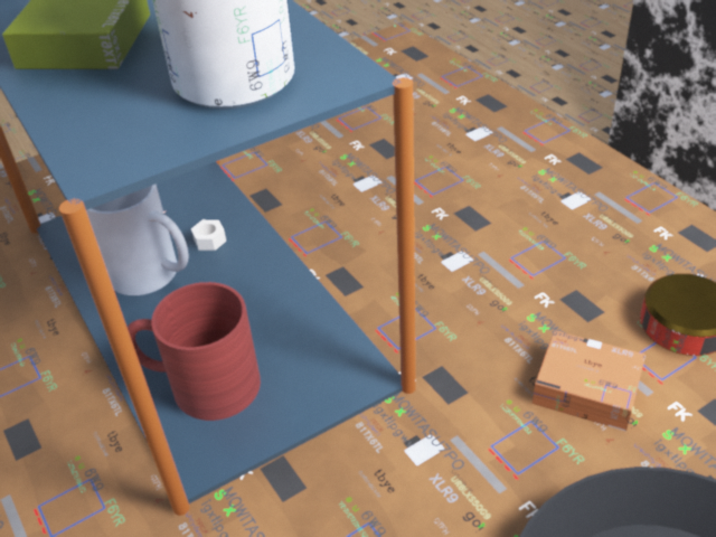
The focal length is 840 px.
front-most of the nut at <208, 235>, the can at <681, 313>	The can
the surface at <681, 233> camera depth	93 cm
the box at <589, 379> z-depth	74 cm
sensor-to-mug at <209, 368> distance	72 cm
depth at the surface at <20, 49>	60 cm
